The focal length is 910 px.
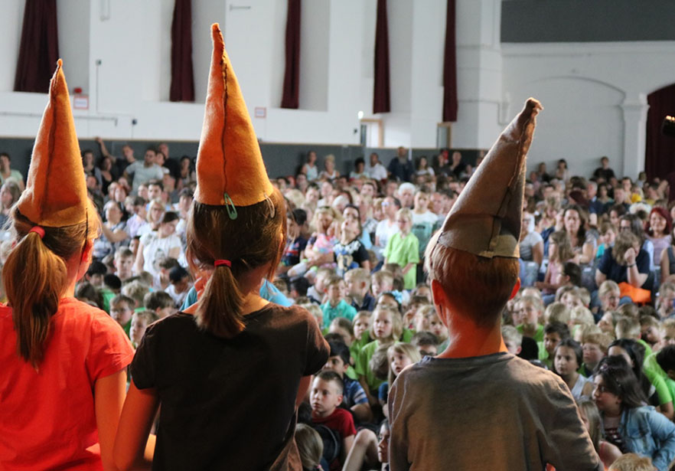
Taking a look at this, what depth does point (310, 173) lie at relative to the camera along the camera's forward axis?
15.5m

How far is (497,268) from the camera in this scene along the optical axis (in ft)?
5.24

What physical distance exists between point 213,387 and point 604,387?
9.33 feet

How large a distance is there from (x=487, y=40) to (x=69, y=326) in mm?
18613

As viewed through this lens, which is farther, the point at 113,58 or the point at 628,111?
the point at 628,111

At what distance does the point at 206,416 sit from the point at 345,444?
8.82ft

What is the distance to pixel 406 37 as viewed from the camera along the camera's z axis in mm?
18062

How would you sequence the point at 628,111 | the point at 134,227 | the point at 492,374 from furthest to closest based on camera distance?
the point at 628,111, the point at 134,227, the point at 492,374

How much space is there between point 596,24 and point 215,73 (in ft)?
61.9

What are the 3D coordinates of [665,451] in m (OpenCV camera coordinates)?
(1.43, 0.94, 3.99)

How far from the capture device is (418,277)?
8.26 metres

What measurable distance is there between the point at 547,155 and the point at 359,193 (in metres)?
9.34

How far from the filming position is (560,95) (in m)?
19.7

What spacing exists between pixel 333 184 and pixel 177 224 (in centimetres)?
448

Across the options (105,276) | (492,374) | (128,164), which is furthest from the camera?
(128,164)

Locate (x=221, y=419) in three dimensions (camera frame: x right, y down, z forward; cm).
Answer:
(-21, 33, 163)

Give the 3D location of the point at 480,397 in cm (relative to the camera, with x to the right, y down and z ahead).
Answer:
(25, 28, 157)

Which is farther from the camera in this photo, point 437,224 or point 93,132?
point 93,132

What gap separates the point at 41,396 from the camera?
184 cm

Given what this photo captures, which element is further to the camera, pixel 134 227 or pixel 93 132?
pixel 93 132

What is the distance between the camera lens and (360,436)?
408 cm

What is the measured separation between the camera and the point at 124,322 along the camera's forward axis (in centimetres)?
553

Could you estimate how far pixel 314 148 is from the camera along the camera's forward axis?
1650cm
